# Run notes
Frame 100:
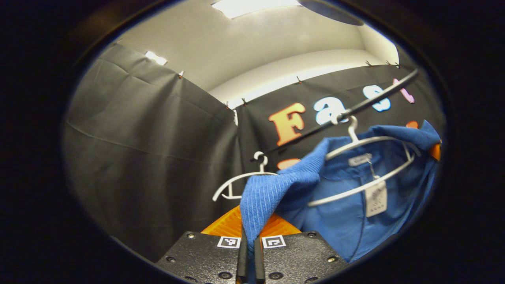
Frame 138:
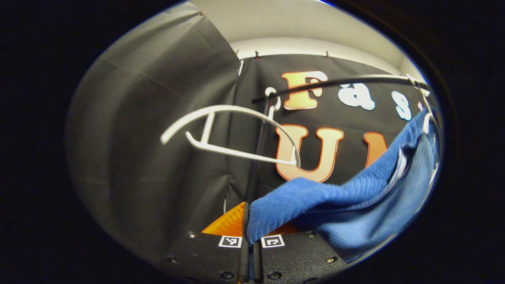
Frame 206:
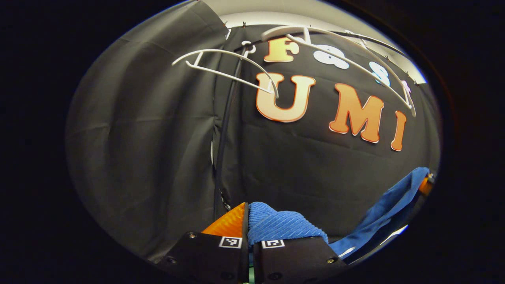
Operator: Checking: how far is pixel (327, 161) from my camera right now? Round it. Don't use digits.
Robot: Fifty-two centimetres.
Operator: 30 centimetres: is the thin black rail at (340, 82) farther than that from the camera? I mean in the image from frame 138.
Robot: No.
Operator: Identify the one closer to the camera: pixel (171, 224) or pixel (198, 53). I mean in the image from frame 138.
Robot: Pixel (171, 224).
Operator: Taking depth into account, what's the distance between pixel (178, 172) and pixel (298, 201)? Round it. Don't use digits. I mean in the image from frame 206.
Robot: Sixty-seven centimetres.
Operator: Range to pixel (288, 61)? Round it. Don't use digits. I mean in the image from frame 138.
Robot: Seventy-one centimetres.
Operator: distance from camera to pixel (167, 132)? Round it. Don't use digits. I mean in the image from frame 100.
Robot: Fifty-four centimetres.
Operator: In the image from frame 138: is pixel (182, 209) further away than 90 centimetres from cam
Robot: No.
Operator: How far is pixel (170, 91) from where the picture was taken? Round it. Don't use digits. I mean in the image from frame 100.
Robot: Sixty-one centimetres.
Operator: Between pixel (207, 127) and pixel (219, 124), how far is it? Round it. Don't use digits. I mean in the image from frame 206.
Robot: Seven centimetres.
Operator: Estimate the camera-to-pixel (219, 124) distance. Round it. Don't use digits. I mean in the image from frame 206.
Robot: Sixty-five centimetres.
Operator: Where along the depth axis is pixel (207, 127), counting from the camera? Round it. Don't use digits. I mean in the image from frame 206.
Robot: Sixty-one centimetres.
